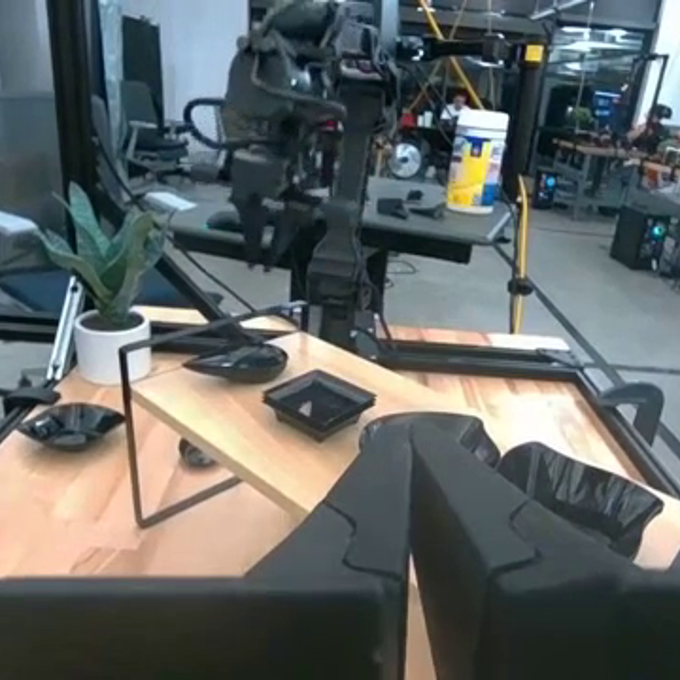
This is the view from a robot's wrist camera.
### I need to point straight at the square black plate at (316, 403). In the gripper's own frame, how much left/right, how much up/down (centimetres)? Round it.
left 4, down 15

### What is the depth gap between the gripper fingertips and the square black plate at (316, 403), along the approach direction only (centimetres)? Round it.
32

